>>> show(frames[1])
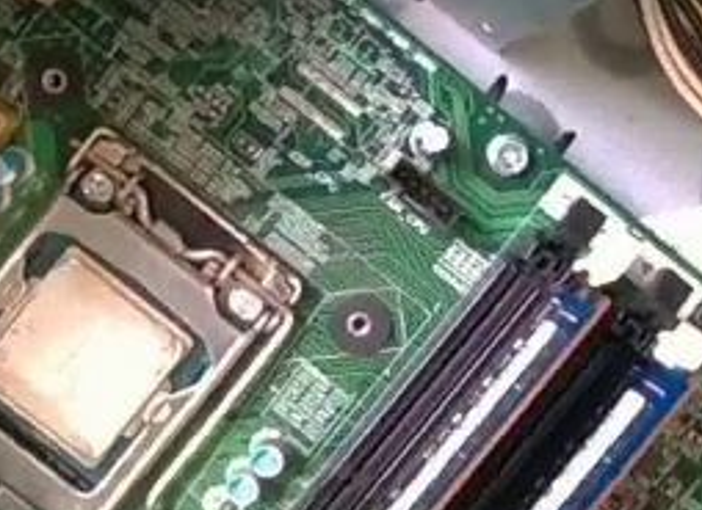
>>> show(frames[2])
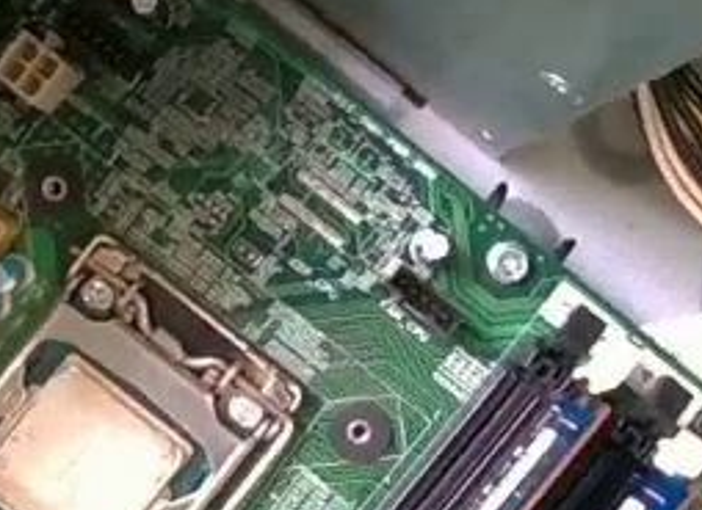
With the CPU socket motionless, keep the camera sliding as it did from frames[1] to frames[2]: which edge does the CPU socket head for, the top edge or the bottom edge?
The bottom edge

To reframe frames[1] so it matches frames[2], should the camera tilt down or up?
Up

